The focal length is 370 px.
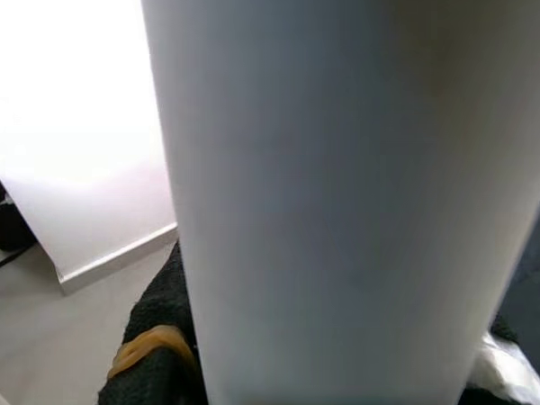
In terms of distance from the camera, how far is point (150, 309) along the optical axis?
0.067 metres

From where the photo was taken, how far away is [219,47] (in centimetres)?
4.5

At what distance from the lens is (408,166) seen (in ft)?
0.149

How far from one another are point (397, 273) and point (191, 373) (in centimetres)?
4.0

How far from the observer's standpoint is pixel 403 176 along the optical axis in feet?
0.150

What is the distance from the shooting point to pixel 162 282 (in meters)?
0.073

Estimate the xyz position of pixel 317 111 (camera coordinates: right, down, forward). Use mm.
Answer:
(6, -11, 44)

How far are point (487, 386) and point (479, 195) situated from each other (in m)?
0.041

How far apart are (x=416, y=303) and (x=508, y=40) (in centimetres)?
3.7

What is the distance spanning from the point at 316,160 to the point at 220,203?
0.016m

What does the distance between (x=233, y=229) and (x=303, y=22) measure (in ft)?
0.097

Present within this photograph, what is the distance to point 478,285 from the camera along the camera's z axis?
0.057 m

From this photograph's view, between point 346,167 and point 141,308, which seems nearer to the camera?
point 346,167

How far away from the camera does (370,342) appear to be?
5.8cm

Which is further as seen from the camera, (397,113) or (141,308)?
(141,308)

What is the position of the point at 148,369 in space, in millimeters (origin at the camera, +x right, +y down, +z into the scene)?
(-21, 28, 61)

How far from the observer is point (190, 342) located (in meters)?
0.065

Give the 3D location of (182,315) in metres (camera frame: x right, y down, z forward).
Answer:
(-0.016, 0.021, 0.066)

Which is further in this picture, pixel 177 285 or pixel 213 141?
pixel 177 285

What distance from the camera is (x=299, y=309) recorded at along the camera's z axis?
56 mm
